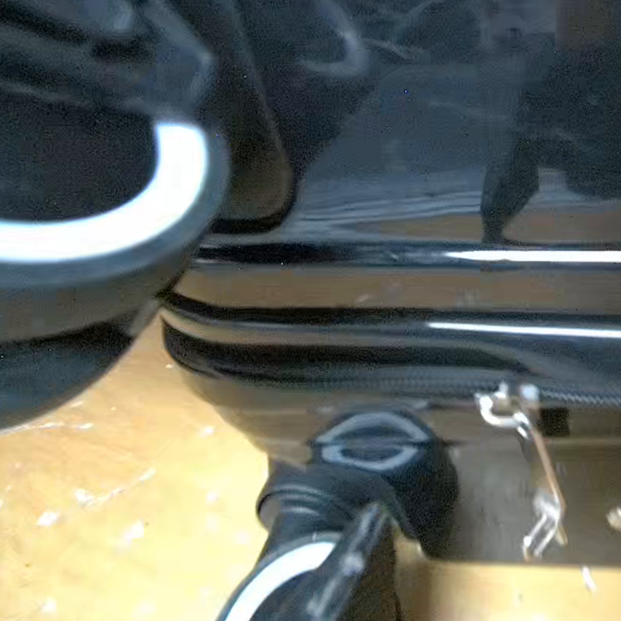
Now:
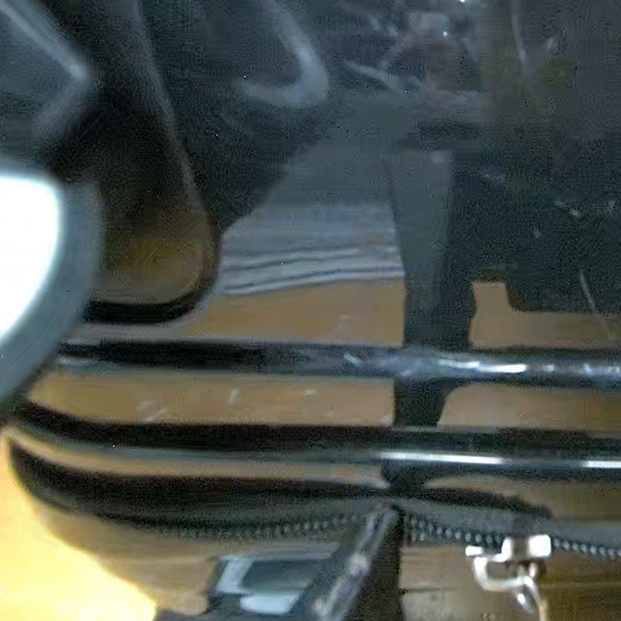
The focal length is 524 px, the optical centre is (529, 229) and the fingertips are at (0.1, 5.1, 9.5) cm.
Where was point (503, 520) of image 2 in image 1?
[510, 376]
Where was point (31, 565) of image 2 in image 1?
[174, 452]
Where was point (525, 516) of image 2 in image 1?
[527, 374]
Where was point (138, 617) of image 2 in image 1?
[257, 479]
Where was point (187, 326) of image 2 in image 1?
[281, 233]
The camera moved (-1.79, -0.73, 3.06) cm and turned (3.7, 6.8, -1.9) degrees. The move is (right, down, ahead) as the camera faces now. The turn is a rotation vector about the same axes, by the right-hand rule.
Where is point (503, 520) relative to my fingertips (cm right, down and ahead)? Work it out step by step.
In image 1: (510, 376)
Lens distortion: small
Without the rotation = (510, 376) rotated by (-3.7, -6.8, 1.9) degrees = (440, 414)
Parallax in y = 414 - 520 = -106 px
Pixels from centre = 414 - 229 = 185 px
Depth = (focal length * move down - pixels from centre * move ahead) / parallax = (524 * (-0.73) - 185 * 3.06) / (-106) = (-382.52 - 566.1) / (-106) = -948.62 / (-106) = 8.9 cm
Right of the camera ~ -0.5 cm
Down from the camera ~ 4.6 cm
From the fingertips = (right, down, depth) - fingertips = (-0.5, 4.6, 8.9) - (0.1, 5.1, 9.5) = (-0.6, -0.5, -0.6) cm
Would closing now pinch that exact spot? yes
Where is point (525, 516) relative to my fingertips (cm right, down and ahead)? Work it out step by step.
In image 1: (527, 374)
Lens distortion: small
Without the rotation = (527, 374) rotated by (-3.7, -6.8, 1.9) degrees = (458, 411)
Parallax in y = 411 - 516 = -105 px
Pixels from centre = 411 - 229 = 182 px
Depth = (focal length * move down - pixels from centre * move ahead) / parallax = (524 * (-0.73) - 182 * 3.06) / (-105) = (-382.52 - 556.92) / (-105) = -939.44 / (-105) = 8.9 cm
Right of the camera ~ -0.1 cm
Down from the camera ~ 4.6 cm
From the fingertips = (right, down, depth) - fingertips = (-0.1, 4.6, 8.9) - (0.1, 5.1, 9.5) = (-0.2, -0.5, -0.6) cm
Would closing now pinch that exact spot? yes
